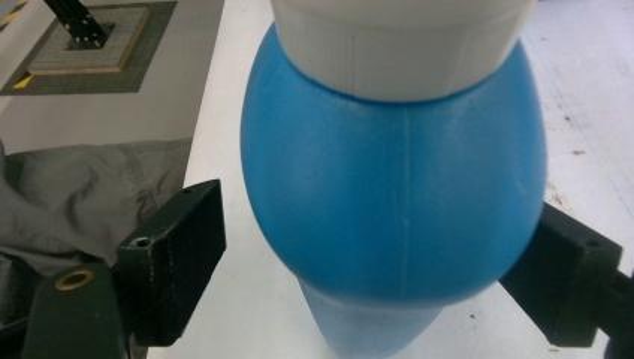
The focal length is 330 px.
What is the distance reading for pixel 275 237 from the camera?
0.203ft

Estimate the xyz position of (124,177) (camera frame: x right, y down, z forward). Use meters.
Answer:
(-0.208, -0.003, 0.352)

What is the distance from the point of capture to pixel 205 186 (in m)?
0.09

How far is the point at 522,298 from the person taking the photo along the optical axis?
8.0 cm

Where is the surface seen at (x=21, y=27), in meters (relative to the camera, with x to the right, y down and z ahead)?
(-1.407, -0.731, 1.547)

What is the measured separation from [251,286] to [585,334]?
0.17 meters

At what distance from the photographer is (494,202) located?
5.4 cm

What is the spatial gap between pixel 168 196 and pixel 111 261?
0.09 meters

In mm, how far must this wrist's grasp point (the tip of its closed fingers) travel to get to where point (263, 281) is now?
111

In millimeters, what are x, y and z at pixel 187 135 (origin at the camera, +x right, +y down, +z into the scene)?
(-436, -154, 1104)

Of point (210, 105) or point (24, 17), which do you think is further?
point (24, 17)

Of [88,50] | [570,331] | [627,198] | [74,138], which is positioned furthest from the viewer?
[88,50]

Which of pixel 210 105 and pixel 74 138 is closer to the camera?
pixel 210 105

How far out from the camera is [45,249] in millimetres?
328

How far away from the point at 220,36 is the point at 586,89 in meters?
0.33

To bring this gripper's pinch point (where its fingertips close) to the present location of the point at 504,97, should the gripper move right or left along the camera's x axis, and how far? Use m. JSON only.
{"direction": "right", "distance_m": 0.021}

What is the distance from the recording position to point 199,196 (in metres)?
0.08

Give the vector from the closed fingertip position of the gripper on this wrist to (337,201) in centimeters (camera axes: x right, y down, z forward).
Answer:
(-0.5, -0.5, -5.9)

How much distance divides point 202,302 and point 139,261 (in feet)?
0.49

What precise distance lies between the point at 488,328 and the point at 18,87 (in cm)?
178.0

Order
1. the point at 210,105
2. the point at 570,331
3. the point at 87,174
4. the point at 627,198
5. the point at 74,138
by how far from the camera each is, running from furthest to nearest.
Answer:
the point at 74,138, the point at 87,174, the point at 210,105, the point at 627,198, the point at 570,331

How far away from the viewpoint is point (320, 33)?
4.3cm

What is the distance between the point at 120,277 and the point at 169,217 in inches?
0.62

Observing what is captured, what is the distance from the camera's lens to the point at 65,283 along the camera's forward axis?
2.38 inches

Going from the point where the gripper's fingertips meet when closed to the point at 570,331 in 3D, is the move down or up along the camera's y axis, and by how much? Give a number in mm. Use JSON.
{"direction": "down", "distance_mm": 25}

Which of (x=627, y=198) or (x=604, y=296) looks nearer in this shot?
(x=604, y=296)

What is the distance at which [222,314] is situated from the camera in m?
0.19
